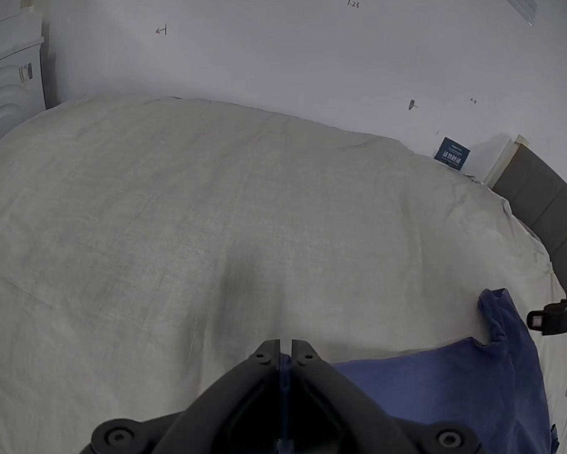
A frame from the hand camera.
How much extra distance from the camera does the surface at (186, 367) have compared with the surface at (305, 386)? by 10.6 cm
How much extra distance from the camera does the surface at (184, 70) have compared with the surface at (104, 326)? by 52.3 cm
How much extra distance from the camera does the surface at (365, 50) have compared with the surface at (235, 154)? by 18.0 cm
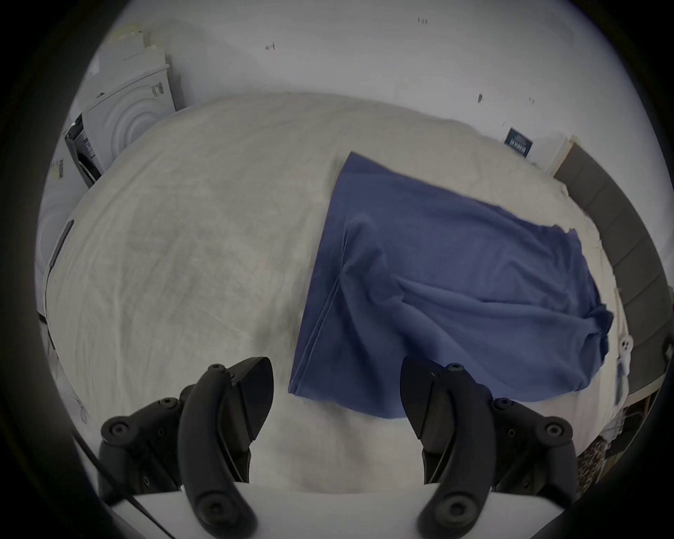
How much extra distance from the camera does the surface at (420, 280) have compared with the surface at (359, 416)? by 5.9 cm
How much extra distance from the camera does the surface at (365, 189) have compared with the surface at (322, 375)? by 9.9 cm
